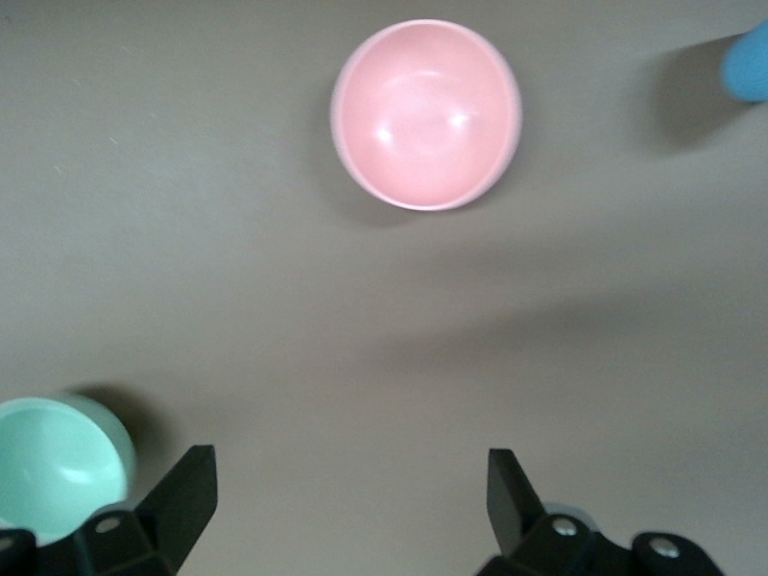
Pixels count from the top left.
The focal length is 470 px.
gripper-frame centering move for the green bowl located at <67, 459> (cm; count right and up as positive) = -29.4, -13.5
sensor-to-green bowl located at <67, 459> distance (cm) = 44.3
